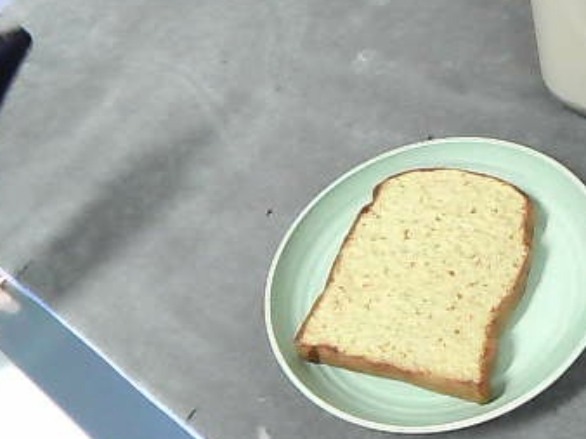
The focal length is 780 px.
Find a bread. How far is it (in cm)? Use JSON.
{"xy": [415, 306], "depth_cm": 44.1}
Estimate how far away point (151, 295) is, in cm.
55.1
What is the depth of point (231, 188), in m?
0.574
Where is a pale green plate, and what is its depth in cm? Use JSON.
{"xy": [560, 307], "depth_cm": 42.5}
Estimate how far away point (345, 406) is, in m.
0.435
